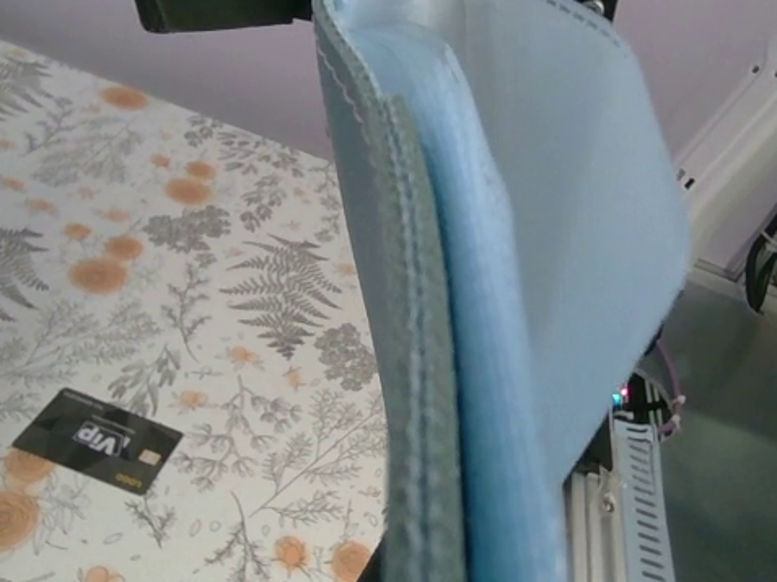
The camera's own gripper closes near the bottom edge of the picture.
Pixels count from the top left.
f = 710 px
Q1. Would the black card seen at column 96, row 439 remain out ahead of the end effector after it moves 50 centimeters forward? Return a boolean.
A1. False

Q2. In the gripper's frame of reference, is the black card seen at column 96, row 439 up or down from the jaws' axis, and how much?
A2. 19.5 centimeters down.

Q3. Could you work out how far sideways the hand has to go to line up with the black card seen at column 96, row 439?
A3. 22.8 centimeters to the left.

